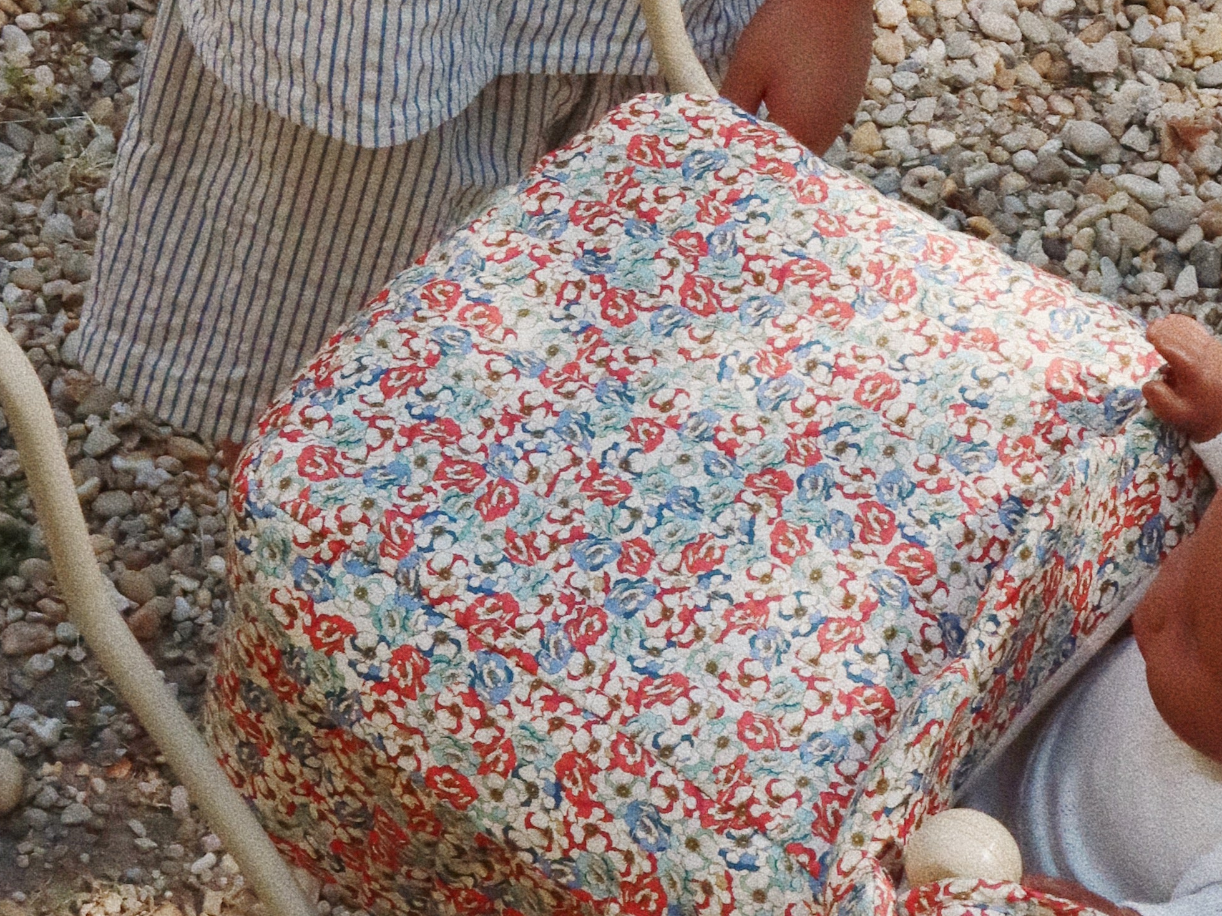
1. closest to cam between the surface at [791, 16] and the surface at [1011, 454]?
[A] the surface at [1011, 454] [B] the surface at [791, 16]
A
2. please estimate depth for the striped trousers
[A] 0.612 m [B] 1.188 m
B
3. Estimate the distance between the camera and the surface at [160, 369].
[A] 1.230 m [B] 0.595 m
A
